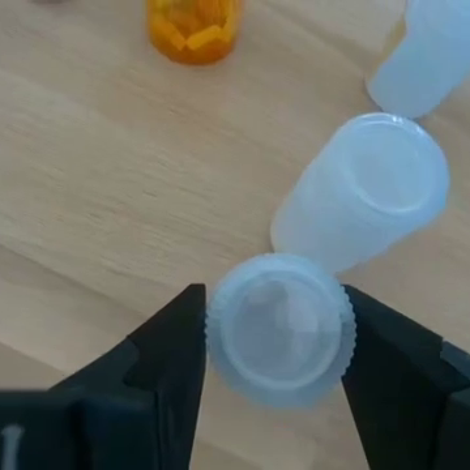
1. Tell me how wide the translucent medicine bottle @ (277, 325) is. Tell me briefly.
About 32 mm.
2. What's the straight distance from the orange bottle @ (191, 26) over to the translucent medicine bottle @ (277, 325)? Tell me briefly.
Around 131 mm, point to point.
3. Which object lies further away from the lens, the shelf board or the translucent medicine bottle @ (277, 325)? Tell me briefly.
The shelf board is farther.
